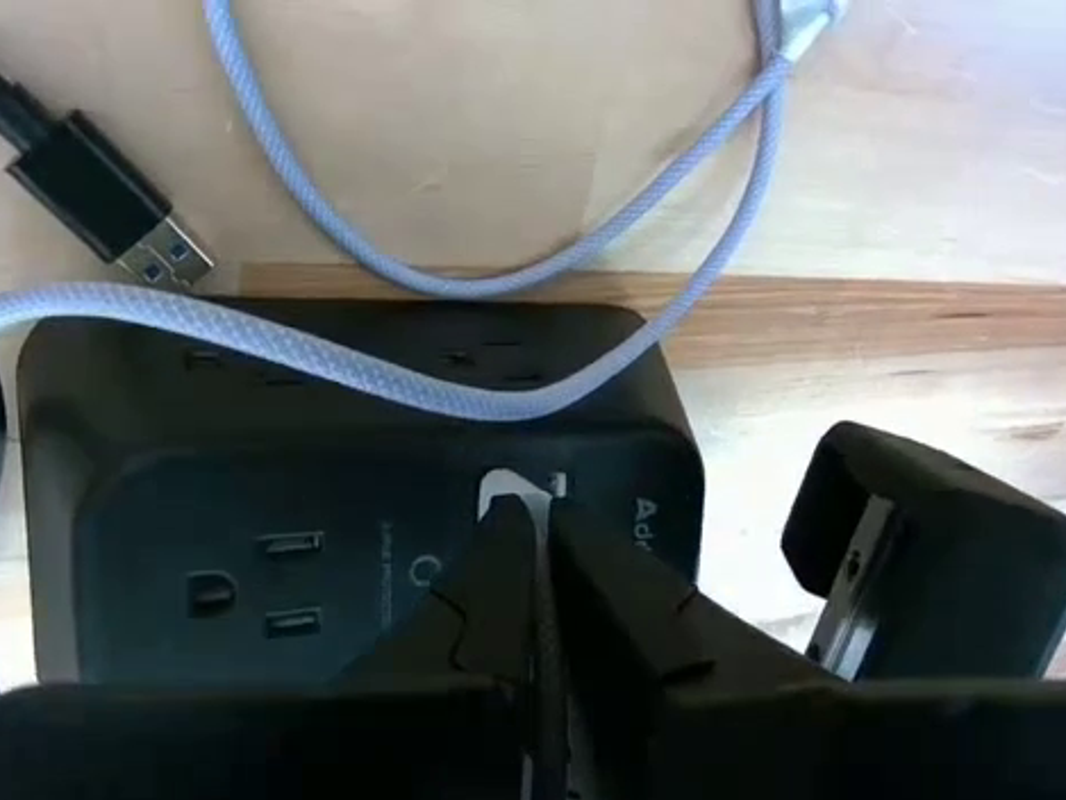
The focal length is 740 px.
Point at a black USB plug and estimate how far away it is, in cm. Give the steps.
Pixel: (71, 169)
Opposite edges: (84, 242), (147, 180)
Size in pixels = sqrt((147 - 84)^2 + (242 - 180)^2) = 88 px
Physical size ≈ 1.5 cm
Depth = focal length * physical size / size in pixels = 740 * 1.5 / 88 = 12.6 cm
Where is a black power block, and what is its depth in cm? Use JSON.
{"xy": [253, 498], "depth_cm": 10.8}
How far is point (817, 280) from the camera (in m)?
0.182
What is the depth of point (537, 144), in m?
0.143
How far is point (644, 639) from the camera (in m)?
0.065
